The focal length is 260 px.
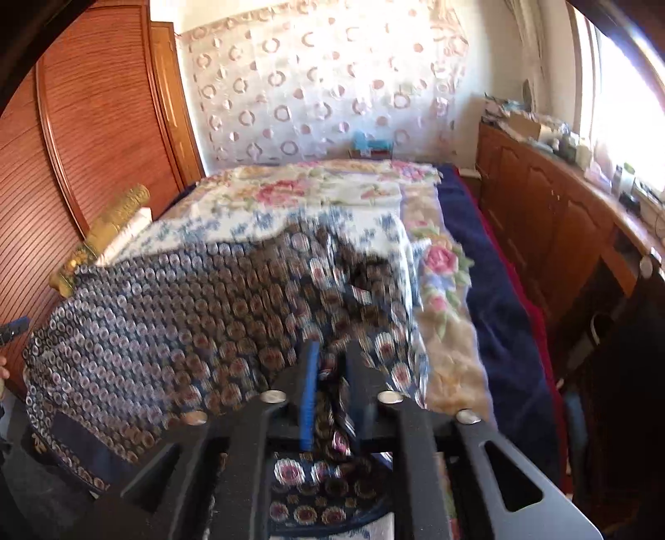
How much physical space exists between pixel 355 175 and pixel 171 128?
107.0 cm

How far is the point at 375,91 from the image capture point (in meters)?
1.452

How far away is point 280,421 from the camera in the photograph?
7.0 centimetres

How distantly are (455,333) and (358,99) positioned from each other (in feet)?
5.800

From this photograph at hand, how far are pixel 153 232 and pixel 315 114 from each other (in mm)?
1700

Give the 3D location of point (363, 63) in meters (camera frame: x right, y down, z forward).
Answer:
(0.234, -1.541, 1.306)

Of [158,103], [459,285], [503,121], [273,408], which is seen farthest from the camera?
[503,121]

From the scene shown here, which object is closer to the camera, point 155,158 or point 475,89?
point 155,158

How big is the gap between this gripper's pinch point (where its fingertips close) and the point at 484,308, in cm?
55.1

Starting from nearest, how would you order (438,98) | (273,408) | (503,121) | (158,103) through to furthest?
(273,408) → (158,103) → (503,121) → (438,98)

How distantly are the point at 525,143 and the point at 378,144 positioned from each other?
104.0 centimetres

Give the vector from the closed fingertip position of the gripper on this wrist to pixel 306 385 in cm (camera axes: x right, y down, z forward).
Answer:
(-0.9, -0.2, -4.6)

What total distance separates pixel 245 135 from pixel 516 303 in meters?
2.143

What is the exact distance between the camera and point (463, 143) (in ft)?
5.112

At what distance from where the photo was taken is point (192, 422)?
0.062 m

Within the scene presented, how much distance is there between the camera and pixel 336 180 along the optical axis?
1.134m

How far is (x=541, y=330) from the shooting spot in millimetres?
473

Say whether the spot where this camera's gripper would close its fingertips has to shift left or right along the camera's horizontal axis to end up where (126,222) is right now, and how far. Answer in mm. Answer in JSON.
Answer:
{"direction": "left", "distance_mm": 444}

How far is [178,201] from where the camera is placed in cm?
117.6

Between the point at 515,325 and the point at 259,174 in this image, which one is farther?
the point at 259,174

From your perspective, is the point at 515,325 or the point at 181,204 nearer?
the point at 515,325

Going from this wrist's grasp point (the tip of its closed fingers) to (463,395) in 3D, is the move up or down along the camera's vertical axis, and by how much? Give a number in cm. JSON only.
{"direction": "down", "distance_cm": 17.2}

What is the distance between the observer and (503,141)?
116.2 cm

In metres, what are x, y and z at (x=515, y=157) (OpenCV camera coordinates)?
(1.073, -0.735, 1.079)

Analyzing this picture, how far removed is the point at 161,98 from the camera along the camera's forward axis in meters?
0.885

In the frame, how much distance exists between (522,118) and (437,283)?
4.304 ft

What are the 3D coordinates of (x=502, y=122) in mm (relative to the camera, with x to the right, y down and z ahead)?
(1112, -1041, 1141)
